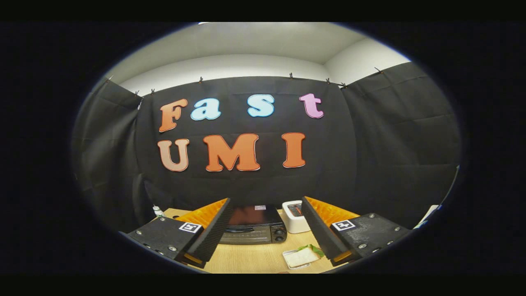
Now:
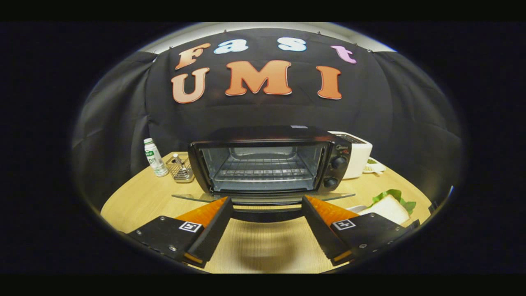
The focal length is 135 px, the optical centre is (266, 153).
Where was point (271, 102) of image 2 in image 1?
[245, 177]
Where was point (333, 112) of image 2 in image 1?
[298, 178]
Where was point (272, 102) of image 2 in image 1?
[245, 176]
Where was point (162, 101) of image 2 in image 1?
[152, 162]
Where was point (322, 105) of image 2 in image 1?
[288, 174]
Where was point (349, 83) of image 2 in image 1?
[314, 144]
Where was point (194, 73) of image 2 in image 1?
[176, 142]
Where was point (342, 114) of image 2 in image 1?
[306, 177]
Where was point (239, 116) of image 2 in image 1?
[219, 187]
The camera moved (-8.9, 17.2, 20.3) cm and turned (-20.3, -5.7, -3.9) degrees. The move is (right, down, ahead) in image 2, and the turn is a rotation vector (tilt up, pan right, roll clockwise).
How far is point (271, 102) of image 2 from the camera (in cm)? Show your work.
Same point in image 1: (245, 177)
Lens distortion: too large to triangulate
Estimated depth ≈ 70.0 cm
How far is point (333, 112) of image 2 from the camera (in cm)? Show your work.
Same point in image 1: (298, 178)
Lens distortion: too large to triangulate
Estimated depth ≈ 70.0 cm
